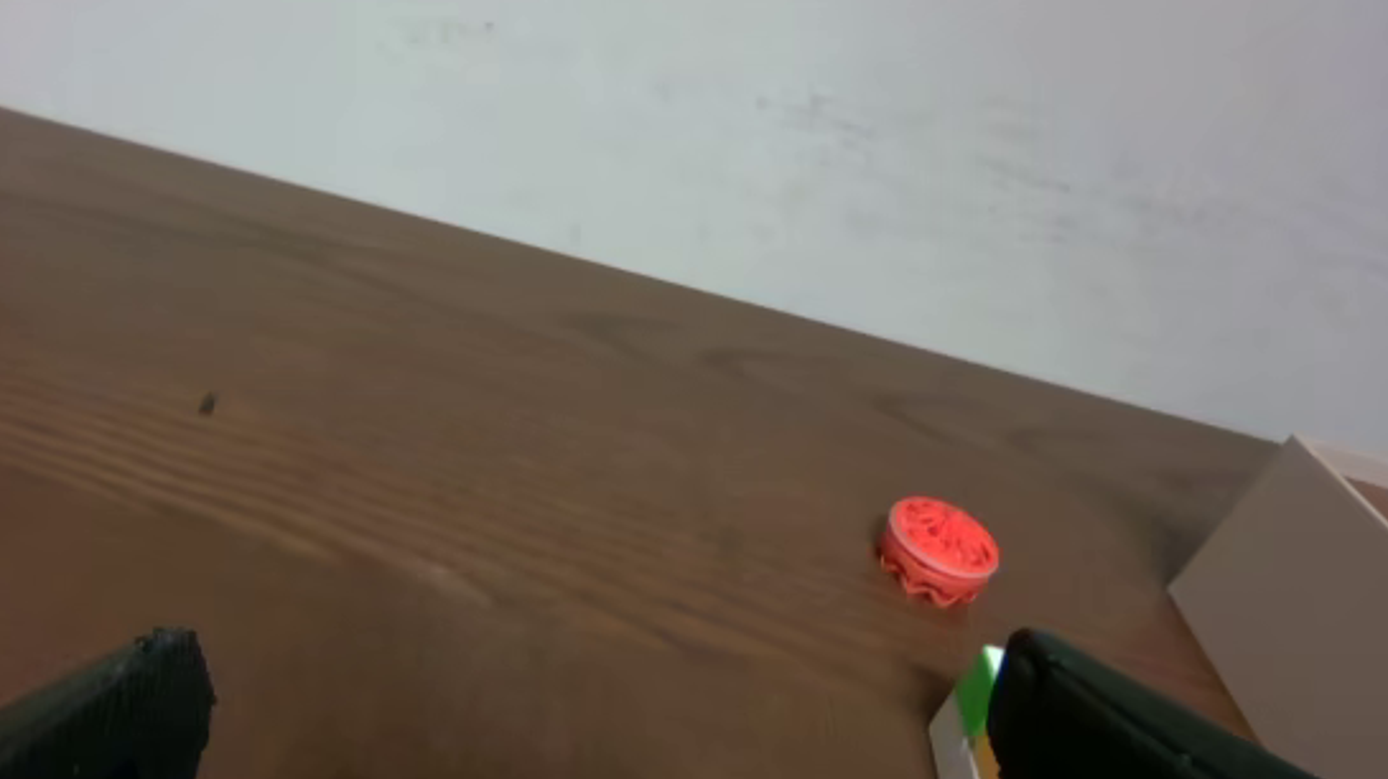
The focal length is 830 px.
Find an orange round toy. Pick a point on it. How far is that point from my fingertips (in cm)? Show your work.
Where the fingertips would meet: at (579, 674), depth ≈ 9.5 cm
Orange round toy: at (941, 553), depth ≈ 37.5 cm
Forward = object depth − fingertip depth = 37.5 − 9.5 = 28.0 cm
Right of the fingertips ≈ 16.2 cm
Down from the fingertips ≈ 4.4 cm
Straight-line distance = √(forward² + right² + down²) = √(28.0² + 16.2² + 4.4²) = 32.6 cm
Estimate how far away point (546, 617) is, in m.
0.324
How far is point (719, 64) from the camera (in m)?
0.533
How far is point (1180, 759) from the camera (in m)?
0.068
